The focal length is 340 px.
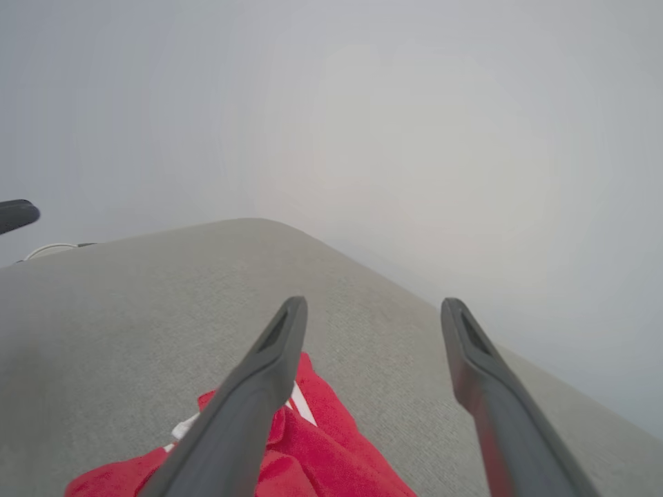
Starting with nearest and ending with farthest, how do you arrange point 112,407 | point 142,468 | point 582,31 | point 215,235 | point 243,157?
point 142,468 < point 112,407 < point 582,31 < point 215,235 < point 243,157

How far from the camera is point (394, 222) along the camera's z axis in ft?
2.50

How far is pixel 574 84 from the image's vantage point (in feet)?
1.51

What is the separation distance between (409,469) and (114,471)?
0.21 meters

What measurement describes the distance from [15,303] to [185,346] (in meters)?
0.24

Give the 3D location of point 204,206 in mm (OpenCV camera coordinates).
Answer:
(-384, -126, 1106)

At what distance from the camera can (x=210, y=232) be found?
2.258 feet

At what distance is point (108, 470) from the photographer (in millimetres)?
229

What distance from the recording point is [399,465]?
24.8 centimetres

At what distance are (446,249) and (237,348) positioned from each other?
1.531ft

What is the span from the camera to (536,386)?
0.34 m

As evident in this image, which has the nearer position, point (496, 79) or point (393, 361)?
point (393, 361)

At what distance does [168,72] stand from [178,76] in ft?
0.08

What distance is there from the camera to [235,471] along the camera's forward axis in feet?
0.20

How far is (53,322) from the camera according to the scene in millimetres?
404

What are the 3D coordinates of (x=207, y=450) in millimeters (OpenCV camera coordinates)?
(-22, 36, 60)

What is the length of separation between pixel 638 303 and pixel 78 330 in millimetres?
726

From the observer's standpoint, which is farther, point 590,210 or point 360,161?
point 360,161

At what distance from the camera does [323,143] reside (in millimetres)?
872

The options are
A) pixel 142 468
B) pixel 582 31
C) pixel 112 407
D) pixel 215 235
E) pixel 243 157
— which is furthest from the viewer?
pixel 243 157

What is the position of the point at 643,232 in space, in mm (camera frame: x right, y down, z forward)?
(434, -24, 427)

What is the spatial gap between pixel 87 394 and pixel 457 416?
0.33m

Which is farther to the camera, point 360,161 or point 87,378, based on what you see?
point 360,161
